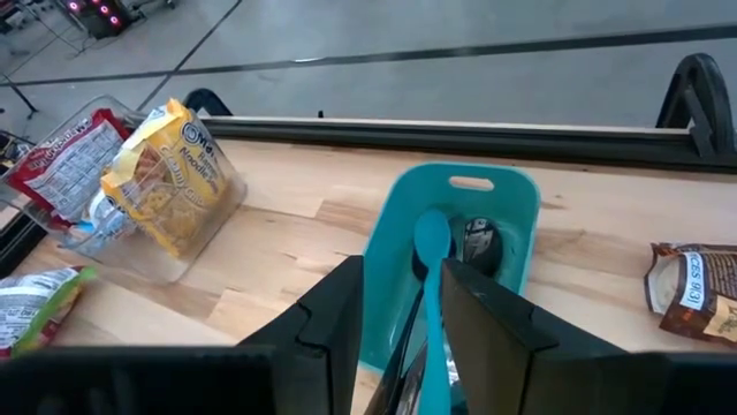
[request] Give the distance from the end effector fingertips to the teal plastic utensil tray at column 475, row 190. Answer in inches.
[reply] 8in
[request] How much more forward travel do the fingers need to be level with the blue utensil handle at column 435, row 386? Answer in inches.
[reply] 2in
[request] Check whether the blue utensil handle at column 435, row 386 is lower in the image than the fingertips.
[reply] yes
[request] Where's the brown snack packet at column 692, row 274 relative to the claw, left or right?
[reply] right
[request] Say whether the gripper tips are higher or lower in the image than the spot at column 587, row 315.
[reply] higher
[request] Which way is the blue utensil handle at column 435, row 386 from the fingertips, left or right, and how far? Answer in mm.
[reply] right 23mm
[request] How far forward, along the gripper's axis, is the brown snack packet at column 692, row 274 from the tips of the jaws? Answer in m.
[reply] 0.08m
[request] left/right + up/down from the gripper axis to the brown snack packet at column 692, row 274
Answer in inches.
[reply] right 7in / down 2in
